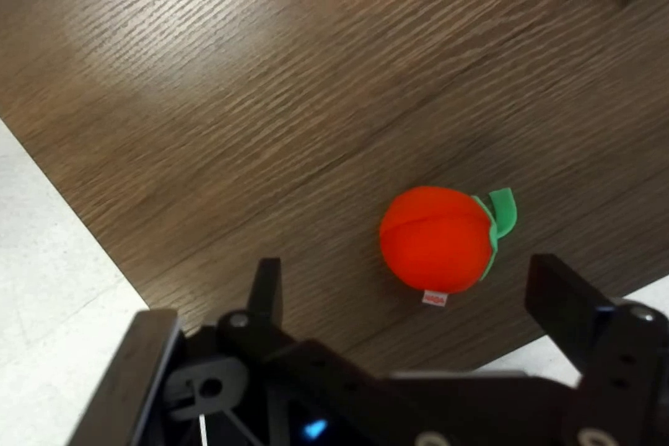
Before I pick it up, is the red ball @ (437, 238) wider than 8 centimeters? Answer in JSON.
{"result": false}
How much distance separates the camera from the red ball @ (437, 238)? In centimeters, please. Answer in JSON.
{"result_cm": 21}
